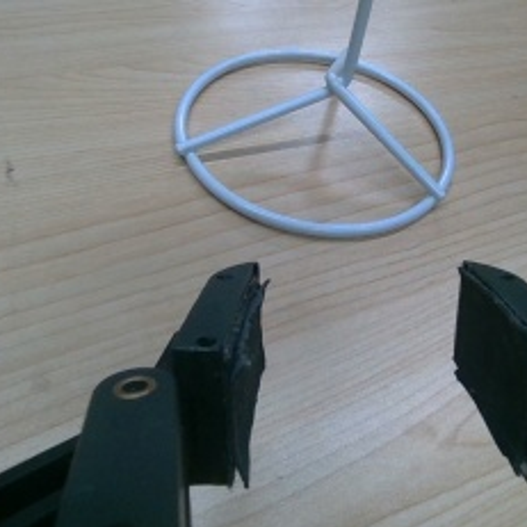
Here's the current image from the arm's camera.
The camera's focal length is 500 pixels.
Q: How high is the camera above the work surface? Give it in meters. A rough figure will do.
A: 0.16
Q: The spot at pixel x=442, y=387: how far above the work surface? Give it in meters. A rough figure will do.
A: 0.00
